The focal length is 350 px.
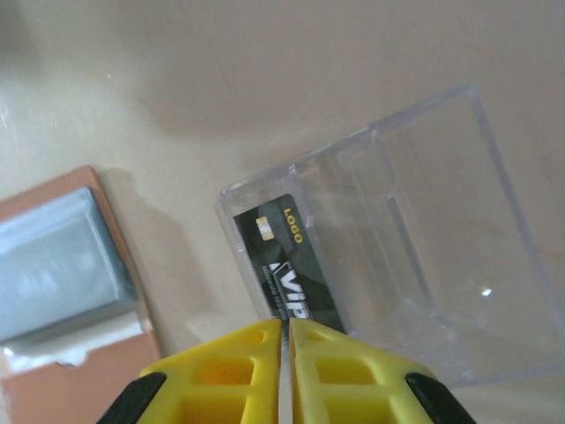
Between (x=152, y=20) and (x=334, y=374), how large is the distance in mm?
199

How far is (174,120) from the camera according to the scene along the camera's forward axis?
19.1cm

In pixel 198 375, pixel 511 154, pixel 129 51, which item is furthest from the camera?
pixel 129 51

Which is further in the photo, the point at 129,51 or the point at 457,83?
the point at 129,51

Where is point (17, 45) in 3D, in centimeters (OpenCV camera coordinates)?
(-15.4, -9.7, 20.0)

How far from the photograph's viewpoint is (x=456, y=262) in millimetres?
177

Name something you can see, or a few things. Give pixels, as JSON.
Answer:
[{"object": "clear box", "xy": [424, 230]}, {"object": "dark credit card", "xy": [281, 256]}]

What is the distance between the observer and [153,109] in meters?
0.192

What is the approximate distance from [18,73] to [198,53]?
11.1 centimetres

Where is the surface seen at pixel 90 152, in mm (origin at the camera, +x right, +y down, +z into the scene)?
(-110, -35, 199)

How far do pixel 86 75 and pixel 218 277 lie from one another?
0.451 feet

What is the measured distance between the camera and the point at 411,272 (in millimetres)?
180

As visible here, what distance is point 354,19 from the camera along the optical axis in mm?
174

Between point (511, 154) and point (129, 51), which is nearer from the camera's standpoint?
point (511, 154)

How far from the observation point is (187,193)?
0.193 m

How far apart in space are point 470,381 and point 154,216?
0.632ft

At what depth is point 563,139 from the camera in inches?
6.54

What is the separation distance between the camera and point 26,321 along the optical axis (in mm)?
200
